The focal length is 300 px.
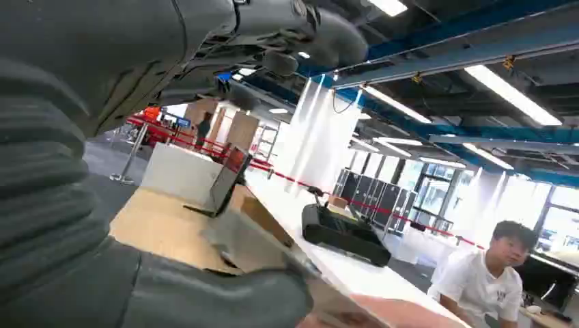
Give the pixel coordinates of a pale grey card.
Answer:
(256, 244)

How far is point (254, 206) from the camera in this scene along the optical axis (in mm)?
973

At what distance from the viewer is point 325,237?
22.68 inches

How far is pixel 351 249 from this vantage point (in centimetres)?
58.1
